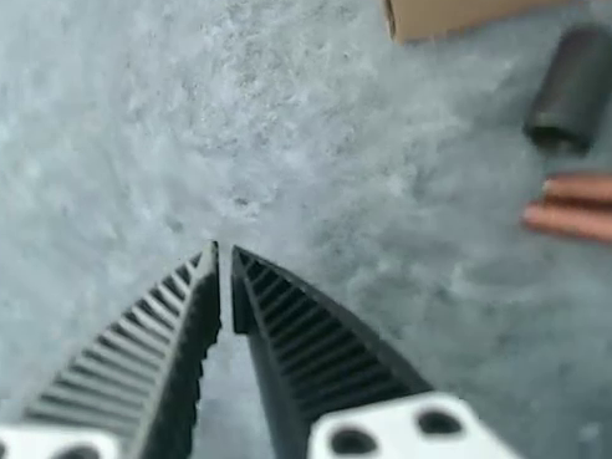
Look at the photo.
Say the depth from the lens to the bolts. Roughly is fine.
0.14 m

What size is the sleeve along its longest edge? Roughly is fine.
0.04 m

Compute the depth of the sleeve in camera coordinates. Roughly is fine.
0.15 m

